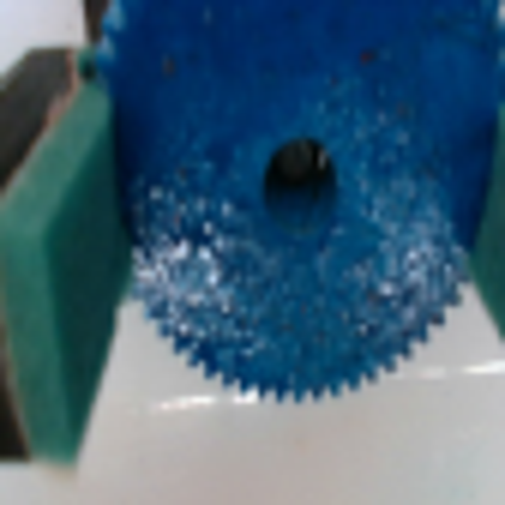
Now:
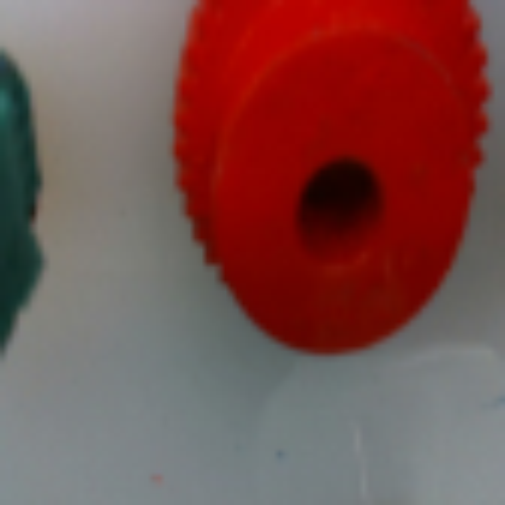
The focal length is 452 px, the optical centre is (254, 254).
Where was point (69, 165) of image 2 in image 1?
out of view
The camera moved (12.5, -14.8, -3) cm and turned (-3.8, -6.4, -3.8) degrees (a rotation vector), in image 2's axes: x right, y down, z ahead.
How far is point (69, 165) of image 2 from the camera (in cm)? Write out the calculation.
In image 1: out of view, so can't triangulate
Depth by eye ≈ 21.1 cm
